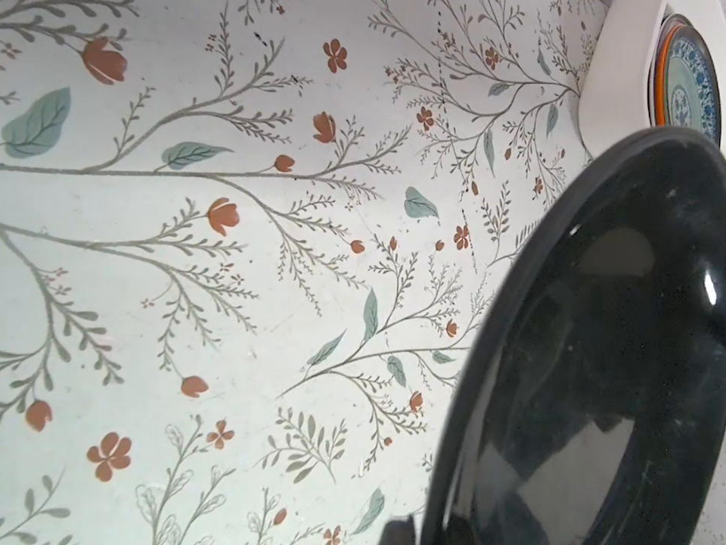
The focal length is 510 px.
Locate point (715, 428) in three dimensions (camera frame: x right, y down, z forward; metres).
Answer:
(0.127, 0.053, 0.169)

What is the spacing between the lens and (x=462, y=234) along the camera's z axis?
35.4 cm

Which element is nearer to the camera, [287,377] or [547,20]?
[287,377]

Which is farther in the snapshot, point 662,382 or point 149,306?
point 149,306

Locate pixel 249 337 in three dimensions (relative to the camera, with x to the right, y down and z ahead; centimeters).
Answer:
(-5.4, 3.0, 26.1)

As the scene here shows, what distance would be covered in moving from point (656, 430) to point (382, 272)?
18.1 centimetres

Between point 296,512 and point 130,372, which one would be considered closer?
point 130,372

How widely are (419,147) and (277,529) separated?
0.726 ft

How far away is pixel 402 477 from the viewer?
1.062 feet

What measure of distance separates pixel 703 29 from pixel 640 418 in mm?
526

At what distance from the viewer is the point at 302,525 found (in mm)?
280

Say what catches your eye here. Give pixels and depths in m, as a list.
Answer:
- teal patterned plate (691, 76): 0.490 m

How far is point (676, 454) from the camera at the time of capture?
0.166m

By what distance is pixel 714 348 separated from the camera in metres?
0.160

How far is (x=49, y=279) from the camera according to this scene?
0.211 m

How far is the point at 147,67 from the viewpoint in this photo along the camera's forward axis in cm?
23.0

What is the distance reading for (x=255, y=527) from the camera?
0.265 meters

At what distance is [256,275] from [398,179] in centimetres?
10.8
